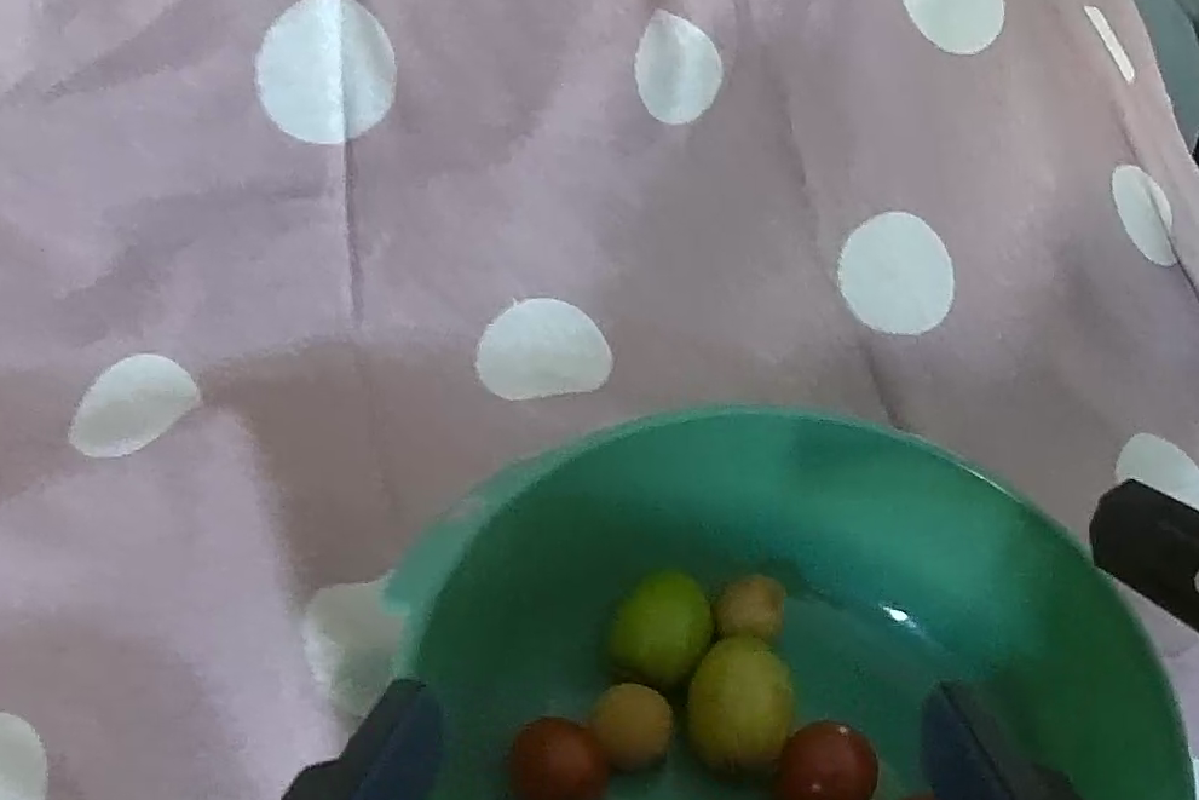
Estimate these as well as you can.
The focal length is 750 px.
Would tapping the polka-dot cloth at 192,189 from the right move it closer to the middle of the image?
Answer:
No
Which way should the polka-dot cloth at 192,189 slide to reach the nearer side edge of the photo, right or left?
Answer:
Left
